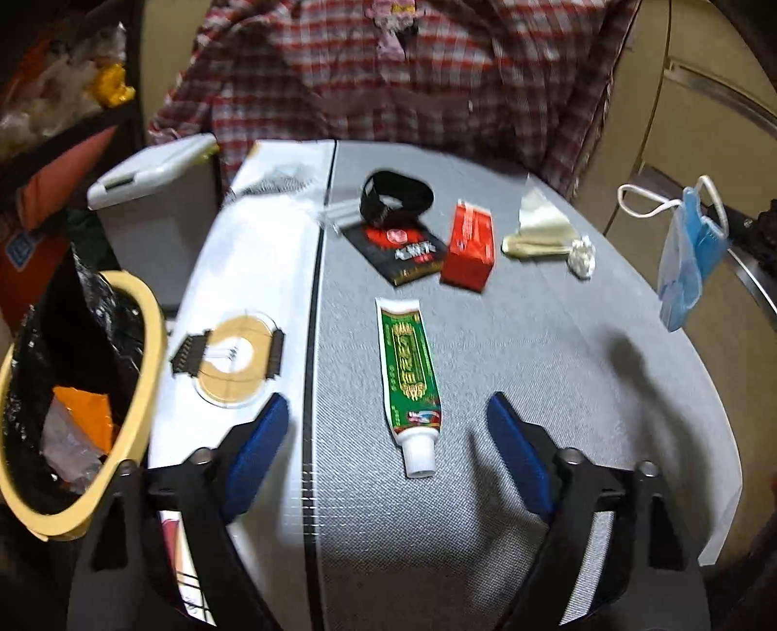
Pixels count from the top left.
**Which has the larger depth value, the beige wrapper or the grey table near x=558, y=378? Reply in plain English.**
That would be the beige wrapper.

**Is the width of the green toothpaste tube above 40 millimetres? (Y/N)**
N

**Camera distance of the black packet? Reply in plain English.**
The black packet sits about 229 millimetres away.

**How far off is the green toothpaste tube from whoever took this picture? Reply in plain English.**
149 millimetres.

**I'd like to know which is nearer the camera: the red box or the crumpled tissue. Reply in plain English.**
The red box is in front.

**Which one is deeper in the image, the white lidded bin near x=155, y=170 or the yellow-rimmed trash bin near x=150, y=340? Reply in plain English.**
The white lidded bin is the more distant one.

